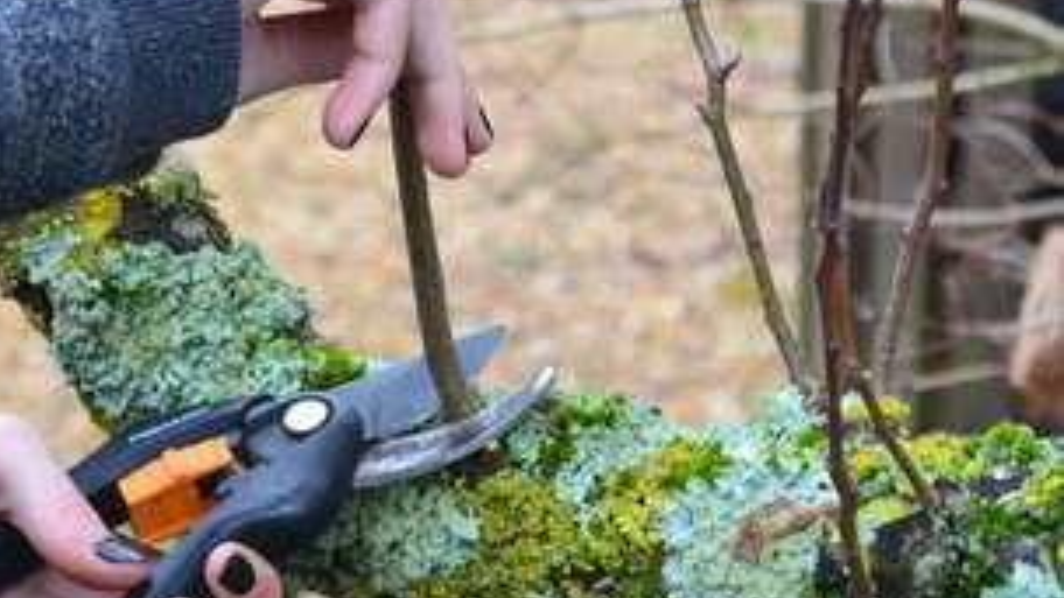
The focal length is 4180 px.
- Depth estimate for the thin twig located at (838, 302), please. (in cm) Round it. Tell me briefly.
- The depth is 99 centimeters.
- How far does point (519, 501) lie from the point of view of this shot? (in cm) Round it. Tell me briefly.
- Maybe 107 centimeters.
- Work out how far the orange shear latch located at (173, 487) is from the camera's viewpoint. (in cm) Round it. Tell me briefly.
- Roughly 106 centimeters.
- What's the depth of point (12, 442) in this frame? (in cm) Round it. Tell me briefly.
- Roughly 107 centimeters from the viewpoint.
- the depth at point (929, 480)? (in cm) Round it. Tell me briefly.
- 104 centimeters from the camera.
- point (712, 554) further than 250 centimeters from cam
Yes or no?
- no
